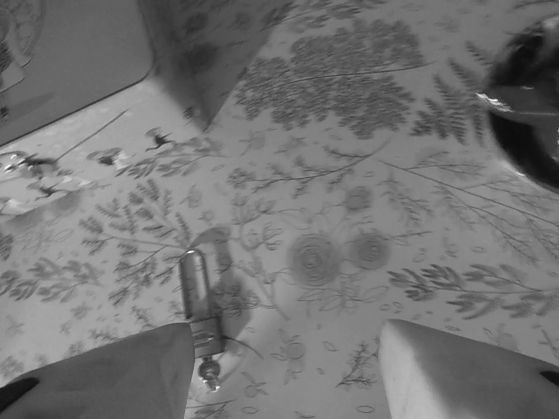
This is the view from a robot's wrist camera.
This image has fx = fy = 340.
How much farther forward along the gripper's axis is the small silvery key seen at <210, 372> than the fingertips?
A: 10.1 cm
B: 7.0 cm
A: 10.1 cm
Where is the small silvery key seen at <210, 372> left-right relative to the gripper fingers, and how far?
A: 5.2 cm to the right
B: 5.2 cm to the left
B: 5.2 cm to the left
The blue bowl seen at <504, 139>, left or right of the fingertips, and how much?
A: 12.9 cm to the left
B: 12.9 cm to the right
B: 12.9 cm to the right
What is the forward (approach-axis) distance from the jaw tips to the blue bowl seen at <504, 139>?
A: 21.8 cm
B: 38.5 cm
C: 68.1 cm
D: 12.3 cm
D: 12.3 cm
